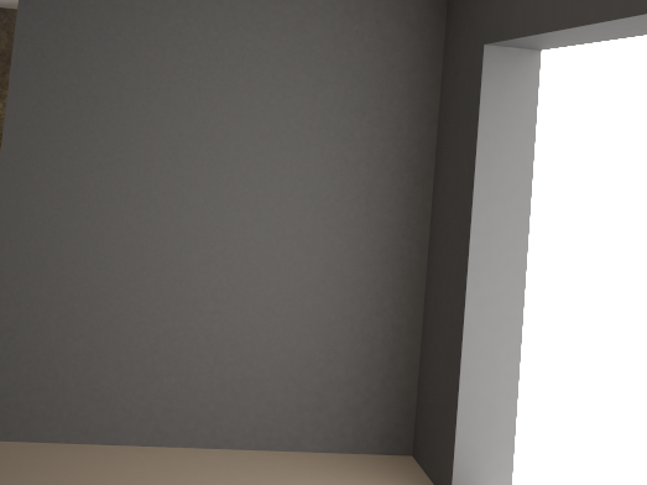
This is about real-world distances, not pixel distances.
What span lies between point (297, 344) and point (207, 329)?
19.4 inches

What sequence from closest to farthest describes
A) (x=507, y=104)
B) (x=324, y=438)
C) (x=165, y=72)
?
(x=507, y=104)
(x=165, y=72)
(x=324, y=438)

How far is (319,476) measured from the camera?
5.69 metres

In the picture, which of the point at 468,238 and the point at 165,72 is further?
the point at 165,72

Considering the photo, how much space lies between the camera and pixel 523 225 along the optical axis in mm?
5339

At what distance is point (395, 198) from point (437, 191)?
0.24m

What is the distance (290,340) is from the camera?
19.6ft

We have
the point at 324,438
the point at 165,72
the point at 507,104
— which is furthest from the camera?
the point at 324,438

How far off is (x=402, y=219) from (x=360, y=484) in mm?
1363

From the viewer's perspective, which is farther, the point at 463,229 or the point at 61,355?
the point at 61,355

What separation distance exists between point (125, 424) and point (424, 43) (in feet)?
8.43

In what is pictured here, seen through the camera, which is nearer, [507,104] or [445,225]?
[507,104]

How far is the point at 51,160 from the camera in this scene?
566 centimetres

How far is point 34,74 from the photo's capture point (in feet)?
18.3

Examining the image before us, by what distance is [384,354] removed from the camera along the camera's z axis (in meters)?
6.08

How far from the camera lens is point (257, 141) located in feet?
19.1

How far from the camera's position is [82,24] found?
220 inches

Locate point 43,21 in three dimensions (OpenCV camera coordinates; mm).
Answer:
(-1480, -1151, 5563)

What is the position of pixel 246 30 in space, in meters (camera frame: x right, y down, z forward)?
(-0.42, -1.14, 5.74)

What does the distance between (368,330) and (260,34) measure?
5.64 ft

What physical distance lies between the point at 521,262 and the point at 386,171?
989mm

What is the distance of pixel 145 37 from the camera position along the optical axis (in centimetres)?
566

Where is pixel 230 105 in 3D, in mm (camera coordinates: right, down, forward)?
(-503, -731, 5776)
